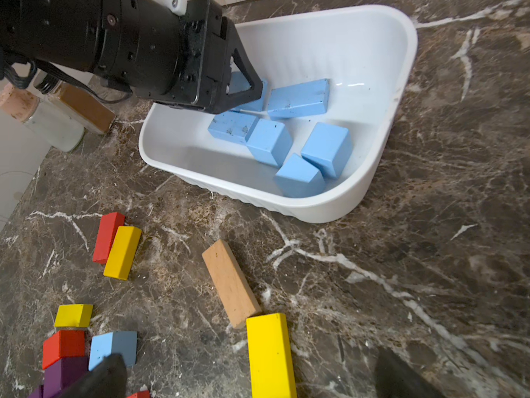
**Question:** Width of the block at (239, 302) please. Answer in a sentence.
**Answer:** The real width of the block at (239, 302) is roughly 28 mm.

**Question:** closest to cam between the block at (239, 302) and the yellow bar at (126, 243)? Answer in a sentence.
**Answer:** Comparing how far the block at (239, 302) and the yellow bar at (126, 243) are from the camera, the nearer is the block.

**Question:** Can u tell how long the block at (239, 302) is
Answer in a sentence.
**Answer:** In the real world, the longest dimension of the block at (239, 302) is about 72 mm.

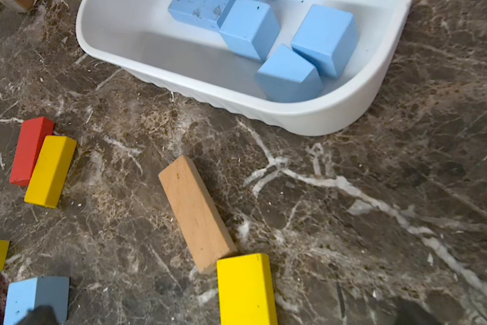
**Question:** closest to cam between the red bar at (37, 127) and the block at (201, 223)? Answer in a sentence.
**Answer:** Comparing how far the red bar at (37, 127) and the block at (201, 223) are from the camera, the nearer is the block.

